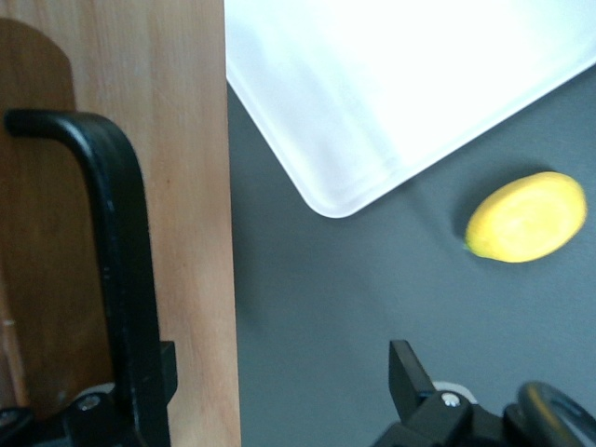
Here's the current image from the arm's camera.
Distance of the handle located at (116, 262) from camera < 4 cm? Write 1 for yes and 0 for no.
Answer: 0
